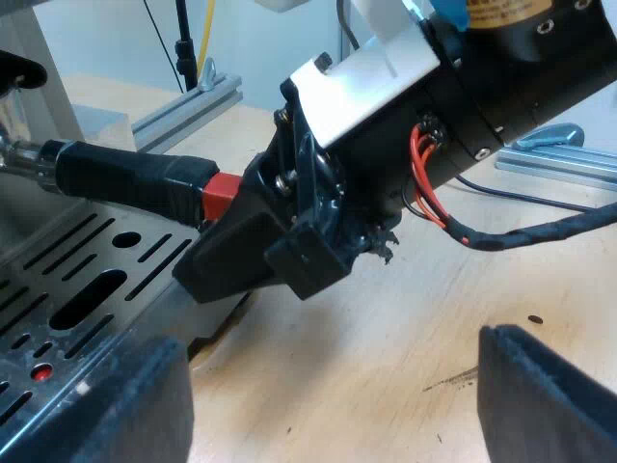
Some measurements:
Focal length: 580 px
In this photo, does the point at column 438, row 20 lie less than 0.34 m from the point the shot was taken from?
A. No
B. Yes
B
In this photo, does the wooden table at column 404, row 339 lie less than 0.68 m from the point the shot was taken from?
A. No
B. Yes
B
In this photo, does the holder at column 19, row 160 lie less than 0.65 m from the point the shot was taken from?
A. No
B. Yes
B
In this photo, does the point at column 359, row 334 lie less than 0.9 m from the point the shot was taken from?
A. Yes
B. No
A
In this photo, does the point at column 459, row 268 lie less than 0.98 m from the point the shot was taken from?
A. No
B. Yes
B
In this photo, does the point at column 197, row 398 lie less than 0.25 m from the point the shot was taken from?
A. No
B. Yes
A
